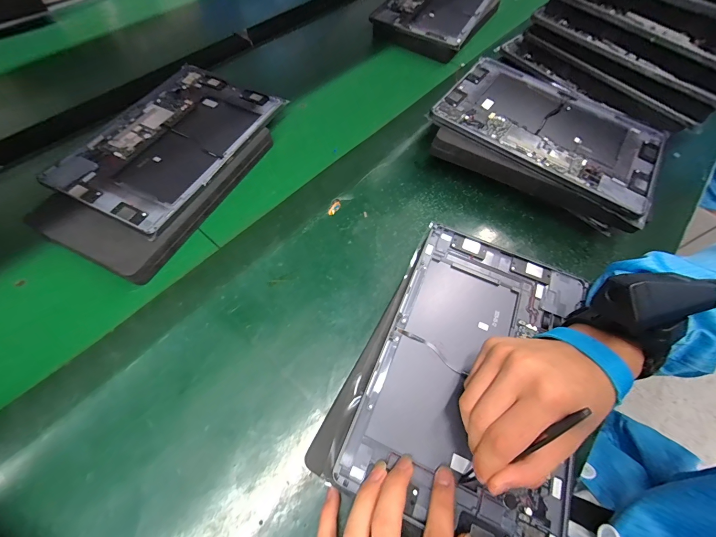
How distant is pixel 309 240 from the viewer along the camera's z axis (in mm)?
345

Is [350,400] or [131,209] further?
[131,209]

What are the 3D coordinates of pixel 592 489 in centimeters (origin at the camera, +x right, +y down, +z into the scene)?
(25.9, 24.4, 34.0)

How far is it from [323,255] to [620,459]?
0.423 m

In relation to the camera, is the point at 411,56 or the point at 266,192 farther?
the point at 411,56

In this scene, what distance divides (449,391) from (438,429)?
0.104 ft

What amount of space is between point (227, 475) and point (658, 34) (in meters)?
0.634

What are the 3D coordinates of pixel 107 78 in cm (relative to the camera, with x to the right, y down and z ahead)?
(-72.8, -55.2, 89.5)

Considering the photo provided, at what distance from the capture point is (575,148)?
0.367 meters

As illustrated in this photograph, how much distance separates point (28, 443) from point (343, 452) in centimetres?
24.6

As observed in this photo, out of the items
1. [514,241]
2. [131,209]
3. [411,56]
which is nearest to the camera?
[131,209]

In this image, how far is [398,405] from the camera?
0.838 feet

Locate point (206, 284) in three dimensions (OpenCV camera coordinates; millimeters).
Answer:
(-152, 17, 310)

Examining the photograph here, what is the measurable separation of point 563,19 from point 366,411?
0.544 meters

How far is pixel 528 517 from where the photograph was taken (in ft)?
0.731

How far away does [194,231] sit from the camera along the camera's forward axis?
352mm

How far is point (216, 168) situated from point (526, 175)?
359 millimetres

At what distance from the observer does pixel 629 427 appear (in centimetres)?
40.9

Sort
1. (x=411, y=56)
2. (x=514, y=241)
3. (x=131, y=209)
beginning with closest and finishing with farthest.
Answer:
(x=131, y=209) → (x=514, y=241) → (x=411, y=56)

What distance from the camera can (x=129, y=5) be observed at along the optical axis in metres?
0.667

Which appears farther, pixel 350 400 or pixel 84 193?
pixel 84 193

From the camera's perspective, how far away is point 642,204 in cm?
32.4

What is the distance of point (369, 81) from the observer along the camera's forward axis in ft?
1.693
